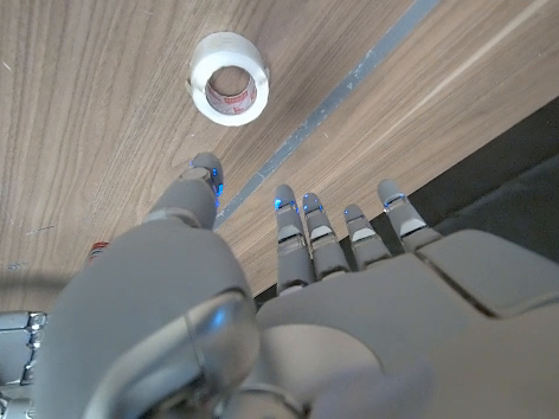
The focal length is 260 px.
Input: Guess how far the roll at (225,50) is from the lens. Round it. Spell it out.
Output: Twenty centimetres.
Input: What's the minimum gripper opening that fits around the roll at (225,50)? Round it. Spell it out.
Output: Six centimetres.
